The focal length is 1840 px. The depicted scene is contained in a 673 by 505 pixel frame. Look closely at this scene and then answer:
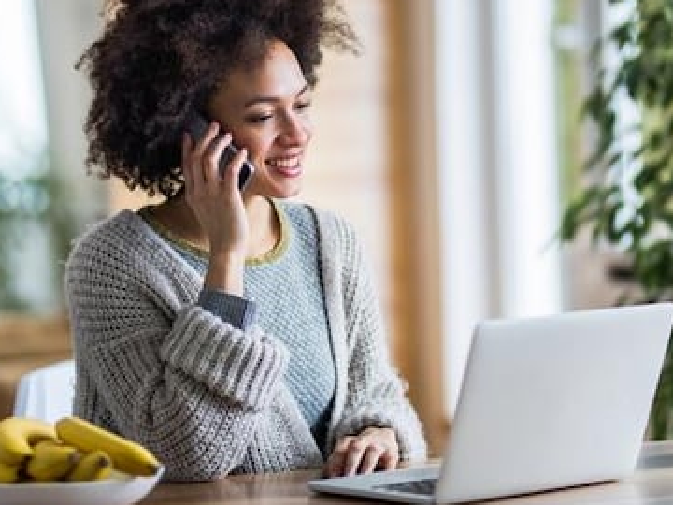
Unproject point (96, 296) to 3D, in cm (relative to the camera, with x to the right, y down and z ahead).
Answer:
(-33, 6, 256)

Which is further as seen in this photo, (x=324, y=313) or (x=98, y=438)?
(x=324, y=313)

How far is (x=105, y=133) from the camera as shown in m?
2.80

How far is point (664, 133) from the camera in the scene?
392 centimetres

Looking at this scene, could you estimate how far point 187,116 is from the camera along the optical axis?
2.72m

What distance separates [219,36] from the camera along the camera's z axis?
2.74 metres

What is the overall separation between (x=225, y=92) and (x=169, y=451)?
59 cm

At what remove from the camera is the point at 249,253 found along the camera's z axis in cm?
275

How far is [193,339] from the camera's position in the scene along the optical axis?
242 centimetres

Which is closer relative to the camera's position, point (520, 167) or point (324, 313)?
point (324, 313)

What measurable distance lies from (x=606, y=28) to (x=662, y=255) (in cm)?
180

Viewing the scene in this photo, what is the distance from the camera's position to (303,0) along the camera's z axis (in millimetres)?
2864

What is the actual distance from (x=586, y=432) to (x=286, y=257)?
712 millimetres

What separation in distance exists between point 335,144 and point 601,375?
12.8 ft

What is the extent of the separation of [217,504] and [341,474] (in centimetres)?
27

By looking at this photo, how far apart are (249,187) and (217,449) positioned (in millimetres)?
463

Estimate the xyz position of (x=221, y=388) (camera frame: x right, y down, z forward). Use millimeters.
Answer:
(-151, 178, 2418)

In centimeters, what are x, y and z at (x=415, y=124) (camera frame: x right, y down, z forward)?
(26, -42, 611)

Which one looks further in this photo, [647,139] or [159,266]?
[647,139]

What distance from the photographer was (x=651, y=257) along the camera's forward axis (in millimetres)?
3815

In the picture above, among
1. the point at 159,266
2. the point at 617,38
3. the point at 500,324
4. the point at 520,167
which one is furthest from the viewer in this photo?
the point at 520,167

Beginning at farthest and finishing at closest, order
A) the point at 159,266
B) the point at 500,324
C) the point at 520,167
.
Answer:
the point at 520,167
the point at 159,266
the point at 500,324

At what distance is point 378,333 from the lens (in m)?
2.84
